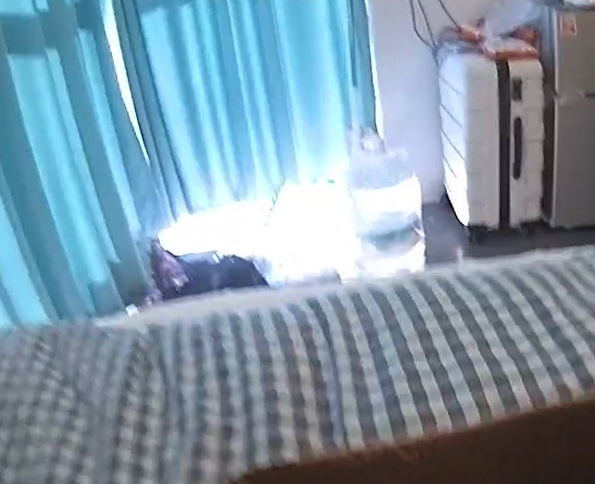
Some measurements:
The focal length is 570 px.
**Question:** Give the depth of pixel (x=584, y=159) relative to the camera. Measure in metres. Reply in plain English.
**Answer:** Pixel (x=584, y=159) has a depth from the camera of 1.65 m.

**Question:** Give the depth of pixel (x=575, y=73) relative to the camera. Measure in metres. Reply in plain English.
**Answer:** Pixel (x=575, y=73) has a depth from the camera of 1.55 m.

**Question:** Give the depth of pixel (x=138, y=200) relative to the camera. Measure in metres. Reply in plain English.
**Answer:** Pixel (x=138, y=200) has a depth from the camera of 1.74 m.

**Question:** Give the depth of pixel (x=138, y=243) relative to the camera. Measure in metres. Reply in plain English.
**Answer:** Pixel (x=138, y=243) has a depth from the camera of 1.67 m.

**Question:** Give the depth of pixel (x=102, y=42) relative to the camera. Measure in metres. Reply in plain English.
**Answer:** Pixel (x=102, y=42) has a depth from the camera of 1.63 m.

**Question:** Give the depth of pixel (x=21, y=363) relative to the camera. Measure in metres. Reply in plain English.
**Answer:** Pixel (x=21, y=363) has a depth from the camera of 0.46 m.

